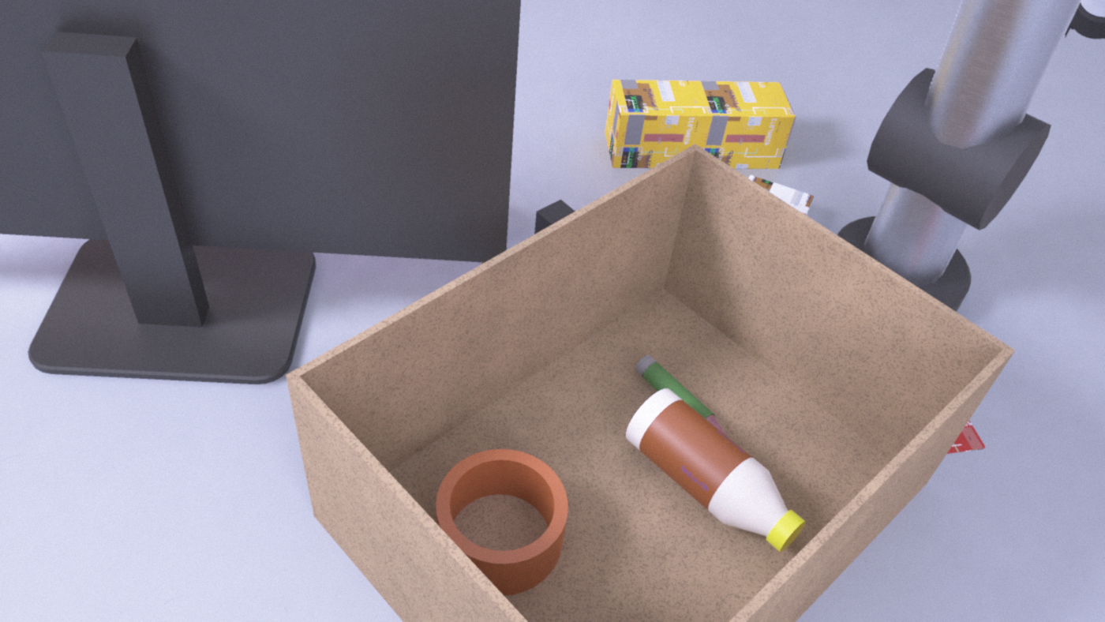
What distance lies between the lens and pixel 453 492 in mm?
692

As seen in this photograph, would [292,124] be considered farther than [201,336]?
No

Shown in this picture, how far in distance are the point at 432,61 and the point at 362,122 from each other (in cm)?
7.8

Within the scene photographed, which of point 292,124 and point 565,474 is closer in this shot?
point 292,124

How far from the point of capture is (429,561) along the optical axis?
0.55 meters

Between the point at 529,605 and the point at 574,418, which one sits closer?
the point at 529,605

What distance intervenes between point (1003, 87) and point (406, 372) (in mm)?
506

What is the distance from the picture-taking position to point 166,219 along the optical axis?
73.7 centimetres

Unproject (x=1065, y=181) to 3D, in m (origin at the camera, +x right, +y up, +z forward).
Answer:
(0.597, 0.151, 1.096)

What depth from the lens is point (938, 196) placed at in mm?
812

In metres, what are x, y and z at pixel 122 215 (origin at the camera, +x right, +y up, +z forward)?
(-0.336, 0.074, 0.734)

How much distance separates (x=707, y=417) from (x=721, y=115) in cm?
37.3

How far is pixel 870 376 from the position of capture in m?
0.77

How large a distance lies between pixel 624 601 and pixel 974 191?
0.44 meters

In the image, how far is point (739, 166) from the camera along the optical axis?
1.06 metres

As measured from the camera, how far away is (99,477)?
728 mm

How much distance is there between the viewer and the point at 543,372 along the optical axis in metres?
0.83
